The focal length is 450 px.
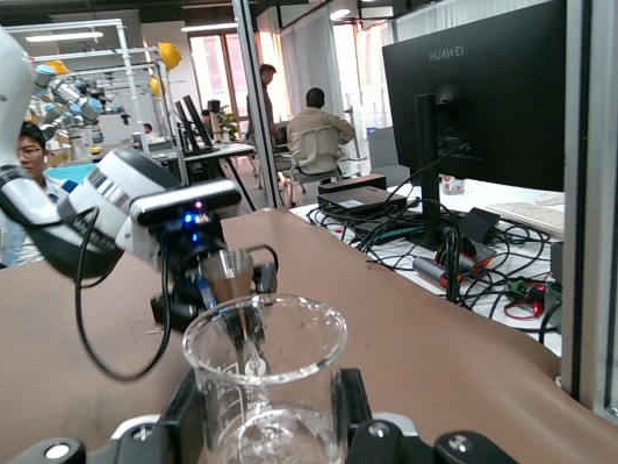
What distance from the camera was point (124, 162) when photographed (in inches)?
18.87

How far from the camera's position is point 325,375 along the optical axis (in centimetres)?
13.0

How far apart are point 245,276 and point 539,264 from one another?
0.634 metres

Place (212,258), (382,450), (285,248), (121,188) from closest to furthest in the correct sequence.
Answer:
1. (382,450)
2. (212,258)
3. (121,188)
4. (285,248)

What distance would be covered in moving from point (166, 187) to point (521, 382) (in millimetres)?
447

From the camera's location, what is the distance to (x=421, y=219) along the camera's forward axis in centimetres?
106.6

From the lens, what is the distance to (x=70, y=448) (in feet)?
0.352

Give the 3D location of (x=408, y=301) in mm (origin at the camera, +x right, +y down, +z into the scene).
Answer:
(165, 116, 753)

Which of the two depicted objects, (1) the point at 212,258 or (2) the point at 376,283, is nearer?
(1) the point at 212,258

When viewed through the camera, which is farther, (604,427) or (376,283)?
(376,283)

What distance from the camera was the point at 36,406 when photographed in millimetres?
604

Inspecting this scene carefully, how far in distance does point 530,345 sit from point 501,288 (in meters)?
0.209

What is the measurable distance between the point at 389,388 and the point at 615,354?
0.237 metres

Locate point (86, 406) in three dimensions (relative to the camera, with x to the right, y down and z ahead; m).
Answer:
(-0.293, 0.230, 0.588)

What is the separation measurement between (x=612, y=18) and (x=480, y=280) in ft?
1.703

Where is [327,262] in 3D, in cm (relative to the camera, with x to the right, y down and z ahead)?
(3.9, 6.5, 97.8)

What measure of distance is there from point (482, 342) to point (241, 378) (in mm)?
550

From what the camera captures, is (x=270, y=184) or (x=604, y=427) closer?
(x=604, y=427)

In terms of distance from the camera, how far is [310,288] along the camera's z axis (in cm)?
85.3

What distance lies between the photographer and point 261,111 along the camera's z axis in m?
1.430

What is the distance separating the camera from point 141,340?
0.746 meters

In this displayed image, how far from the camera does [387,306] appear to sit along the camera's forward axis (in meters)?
0.745

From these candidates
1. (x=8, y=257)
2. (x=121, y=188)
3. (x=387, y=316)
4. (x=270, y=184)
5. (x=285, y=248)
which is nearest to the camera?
(x=121, y=188)
